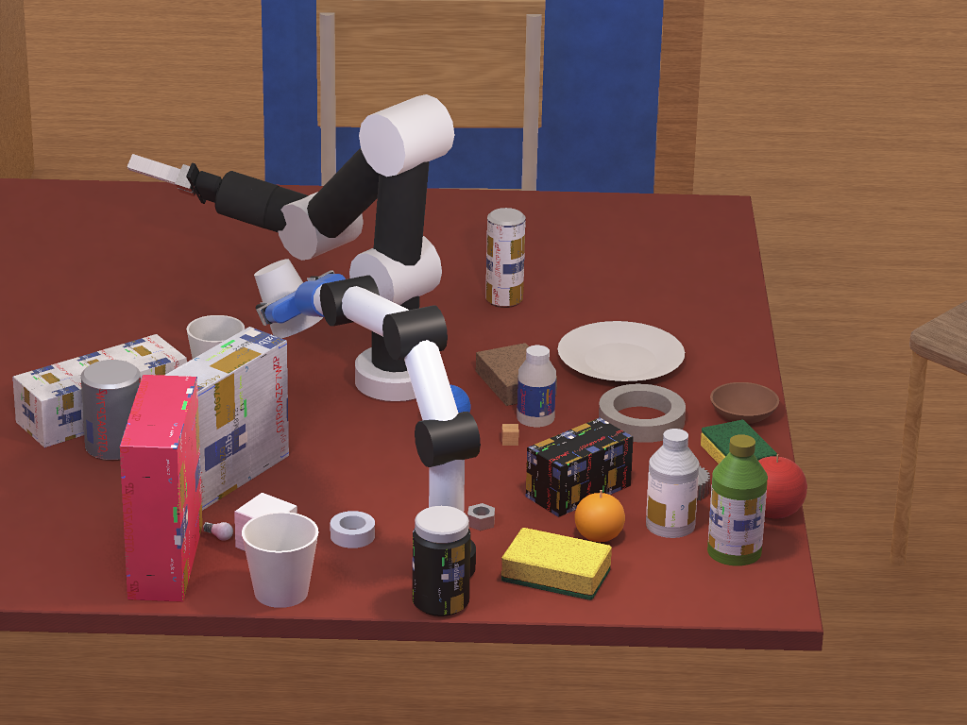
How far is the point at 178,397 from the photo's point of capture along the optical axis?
10.373ft

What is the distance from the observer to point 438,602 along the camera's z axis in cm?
312.8

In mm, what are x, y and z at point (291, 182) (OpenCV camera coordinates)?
(-384, -359, 5440)

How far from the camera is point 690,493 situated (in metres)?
3.282

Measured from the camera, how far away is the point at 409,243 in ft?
11.465

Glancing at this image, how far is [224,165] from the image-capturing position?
250.74 inches

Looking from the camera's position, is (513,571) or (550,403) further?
(550,403)

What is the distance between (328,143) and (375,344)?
158.1 centimetres

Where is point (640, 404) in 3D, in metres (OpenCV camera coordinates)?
(0.207, 0.055, 3.586)

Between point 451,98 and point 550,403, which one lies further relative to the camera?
point 451,98

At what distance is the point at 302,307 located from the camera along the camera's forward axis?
3465 mm

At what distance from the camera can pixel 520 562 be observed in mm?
3189

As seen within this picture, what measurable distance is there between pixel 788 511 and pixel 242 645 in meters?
1.565

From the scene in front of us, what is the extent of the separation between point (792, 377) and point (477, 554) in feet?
7.703

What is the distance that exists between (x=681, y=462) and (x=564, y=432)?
18.2 centimetres

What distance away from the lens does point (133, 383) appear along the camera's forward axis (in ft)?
11.157

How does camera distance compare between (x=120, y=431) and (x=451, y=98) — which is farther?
(x=451, y=98)
